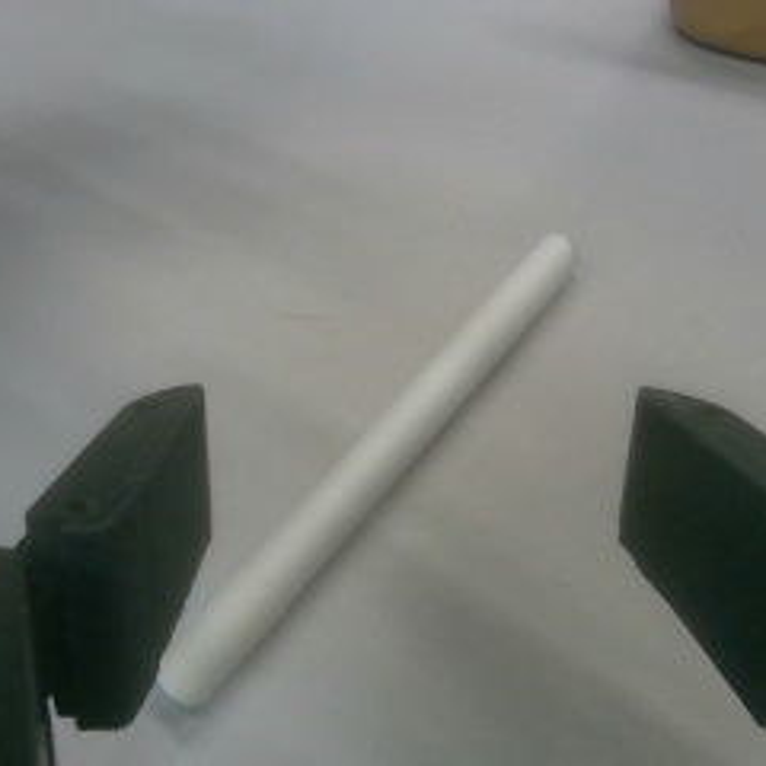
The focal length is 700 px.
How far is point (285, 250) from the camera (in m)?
0.208
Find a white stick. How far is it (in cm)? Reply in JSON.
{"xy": [205, 655], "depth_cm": 13.1}
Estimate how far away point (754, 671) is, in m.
0.074
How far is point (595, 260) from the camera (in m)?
0.193
